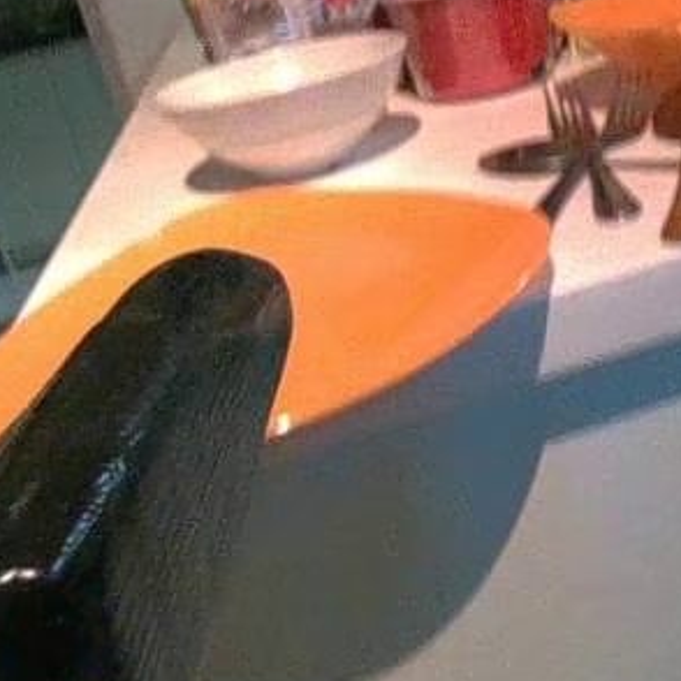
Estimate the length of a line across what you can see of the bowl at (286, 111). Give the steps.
Actual size ~ 12.3 cm
Edges: (198, 138), (398, 78)
Apparent size = sqrt((398 - 198)**2 + (138 - 78)**2) = 209 px
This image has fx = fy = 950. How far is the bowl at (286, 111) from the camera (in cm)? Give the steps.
Depth = focal length * actual size / apparent size = 950 * 12.3 / 209 = 55.9 cm
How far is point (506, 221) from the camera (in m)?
0.406
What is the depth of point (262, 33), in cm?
72.3
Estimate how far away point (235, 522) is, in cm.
8.9
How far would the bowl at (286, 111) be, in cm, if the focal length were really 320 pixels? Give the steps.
Depth = focal length * actual size / apparent size = 320 * 12.3 / 209 = 18.8 cm
